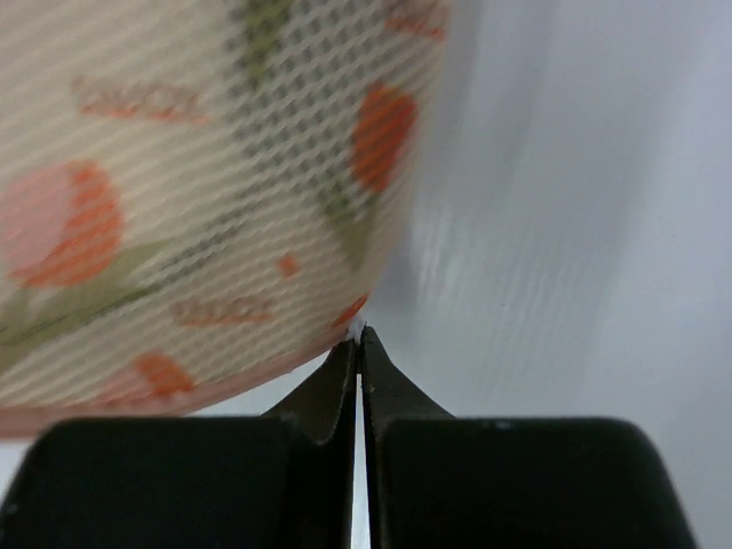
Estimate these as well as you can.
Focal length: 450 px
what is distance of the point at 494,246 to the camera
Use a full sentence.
The z-distance from the camera to the point at 494,246 is 153 mm.
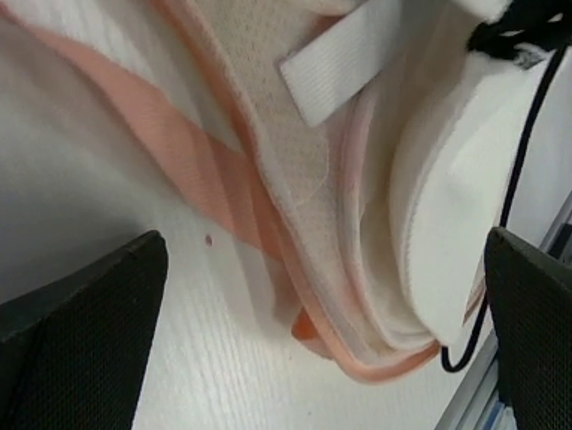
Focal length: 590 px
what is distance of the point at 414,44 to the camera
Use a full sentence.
The z-distance from the camera to the point at 414,44 is 194 mm.
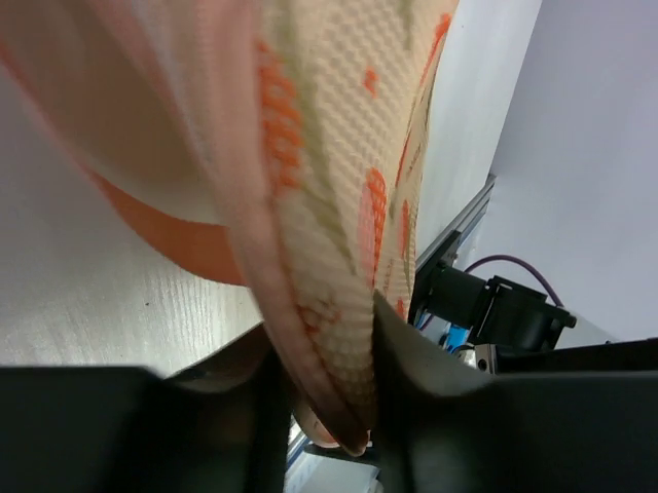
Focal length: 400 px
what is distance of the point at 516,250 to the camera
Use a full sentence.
The z-distance from the camera to the point at 516,250 is 734 mm.
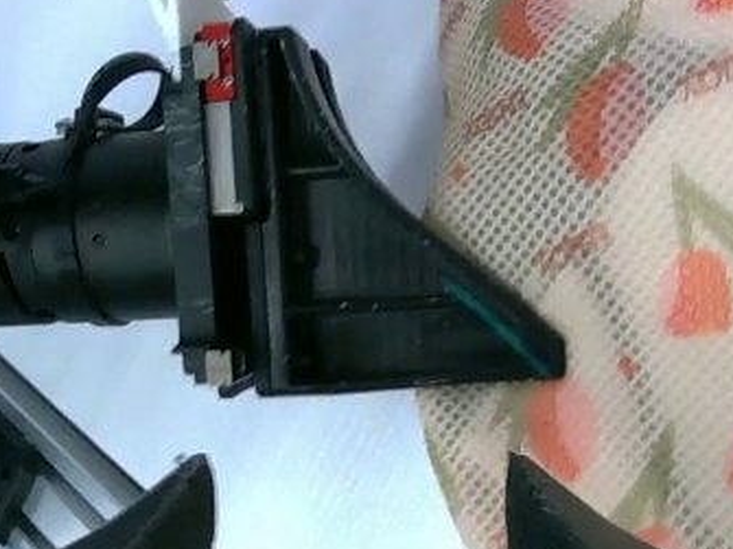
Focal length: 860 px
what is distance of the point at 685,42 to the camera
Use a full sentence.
The z-distance from the camera to the point at 685,42 is 226 mm.
